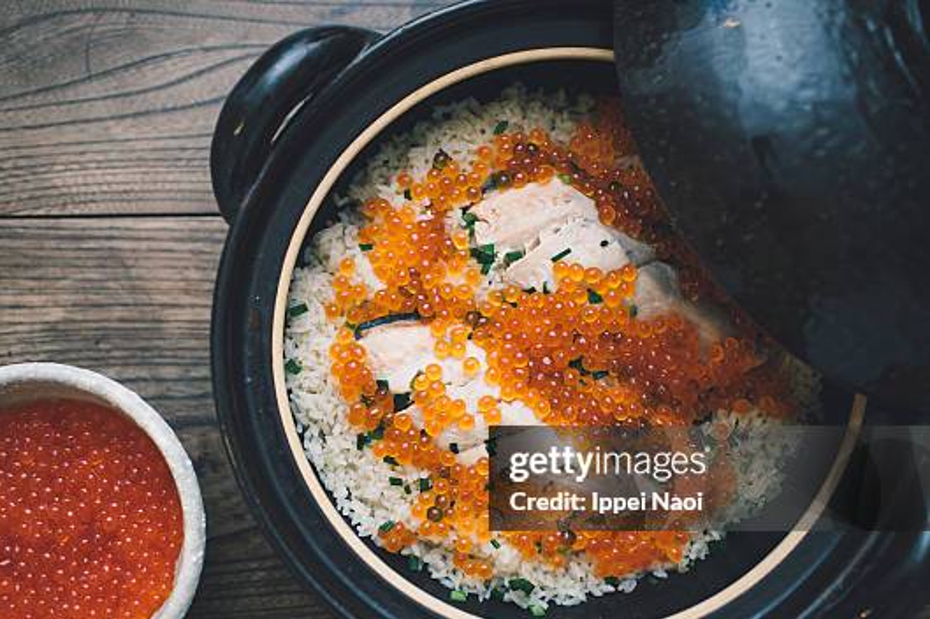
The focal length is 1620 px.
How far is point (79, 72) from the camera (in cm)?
66.6
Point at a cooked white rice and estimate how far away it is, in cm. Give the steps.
Position in the image: (364, 466)
Opposite edges: (354, 182), (602, 593)
Size in pixels = √((602 − 354)² + (593 − 182)²) = 480 px
True size ≈ 17.9 cm
Distance = focal length × true size / size in pixels = 1620 × 17.9 / 480 = 60.4 cm
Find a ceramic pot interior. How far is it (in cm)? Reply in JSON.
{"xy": [647, 588], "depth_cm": 60.5}
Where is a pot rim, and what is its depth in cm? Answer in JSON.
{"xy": [345, 523], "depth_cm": 58.5}
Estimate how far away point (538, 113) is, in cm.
61.6
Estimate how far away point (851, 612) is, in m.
0.564
